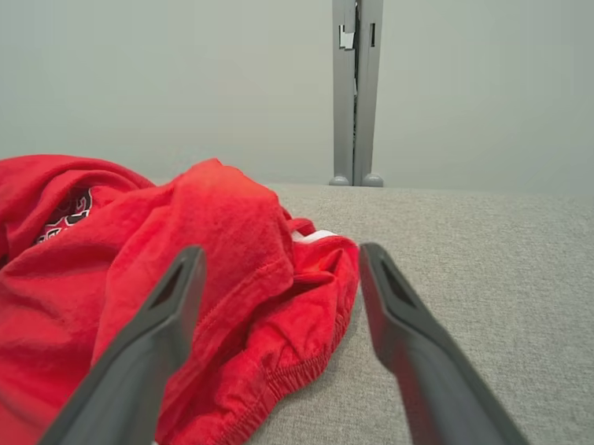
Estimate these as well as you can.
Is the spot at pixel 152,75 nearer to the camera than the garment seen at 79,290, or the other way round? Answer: the garment seen at 79,290
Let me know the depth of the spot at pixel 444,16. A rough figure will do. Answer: 52 cm
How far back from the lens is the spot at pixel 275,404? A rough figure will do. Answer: 19 cm
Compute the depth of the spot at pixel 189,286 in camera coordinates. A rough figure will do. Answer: 9 cm
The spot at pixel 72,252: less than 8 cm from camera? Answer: no
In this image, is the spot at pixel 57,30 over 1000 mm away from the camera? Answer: no
